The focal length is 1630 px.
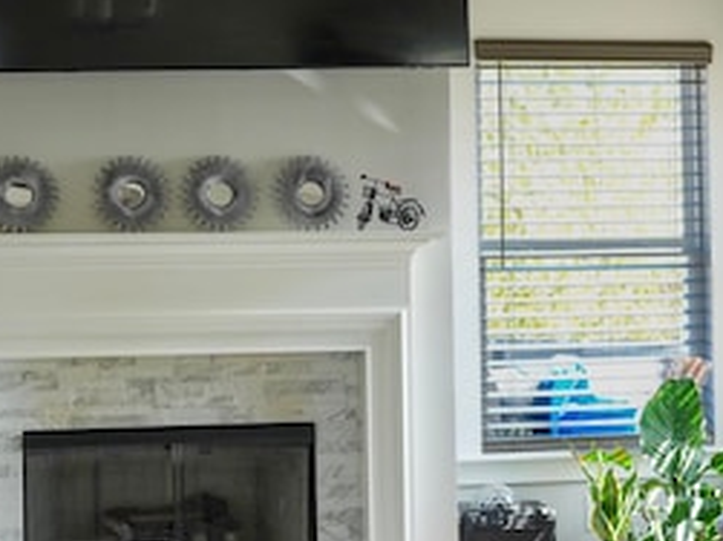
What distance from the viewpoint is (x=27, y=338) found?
5.05 m

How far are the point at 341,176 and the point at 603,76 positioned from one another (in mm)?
1324

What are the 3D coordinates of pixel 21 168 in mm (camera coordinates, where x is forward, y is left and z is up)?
(5052, 1052, 318)

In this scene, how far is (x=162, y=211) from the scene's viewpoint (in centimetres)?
513

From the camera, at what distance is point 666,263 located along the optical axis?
6.04 m

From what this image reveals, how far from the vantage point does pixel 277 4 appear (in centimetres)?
497

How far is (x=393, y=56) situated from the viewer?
5.02m

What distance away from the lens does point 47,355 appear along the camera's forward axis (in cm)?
506

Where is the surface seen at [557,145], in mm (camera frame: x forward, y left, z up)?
(5964, -722, 462)

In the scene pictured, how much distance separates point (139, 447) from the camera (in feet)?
17.2

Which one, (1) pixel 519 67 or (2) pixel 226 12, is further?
(1) pixel 519 67

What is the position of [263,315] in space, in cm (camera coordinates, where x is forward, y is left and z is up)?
(511, 31, -14)

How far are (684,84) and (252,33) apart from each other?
1897 mm

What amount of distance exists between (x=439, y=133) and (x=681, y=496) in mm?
1418

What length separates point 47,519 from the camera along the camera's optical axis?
519 cm

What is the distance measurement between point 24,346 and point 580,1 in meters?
2.40

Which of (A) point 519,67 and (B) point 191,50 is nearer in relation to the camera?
(B) point 191,50

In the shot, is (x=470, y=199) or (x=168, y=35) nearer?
(x=168, y=35)

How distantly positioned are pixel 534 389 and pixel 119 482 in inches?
62.0

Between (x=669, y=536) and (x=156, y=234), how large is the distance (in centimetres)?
189

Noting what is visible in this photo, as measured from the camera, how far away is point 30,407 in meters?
5.18
